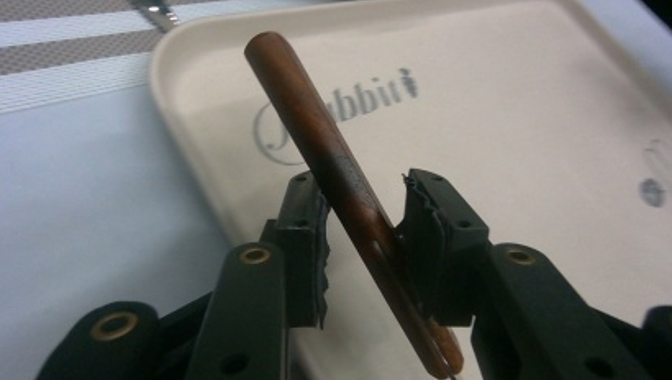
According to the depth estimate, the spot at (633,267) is 20.1 cm from the camera.
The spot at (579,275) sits 18.0 cm from the camera.
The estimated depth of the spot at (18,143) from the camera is 10.8 cm.
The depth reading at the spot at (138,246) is 10.9 cm.
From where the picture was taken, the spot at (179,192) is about 12.1 cm away.
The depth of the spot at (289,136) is 14.5 cm.
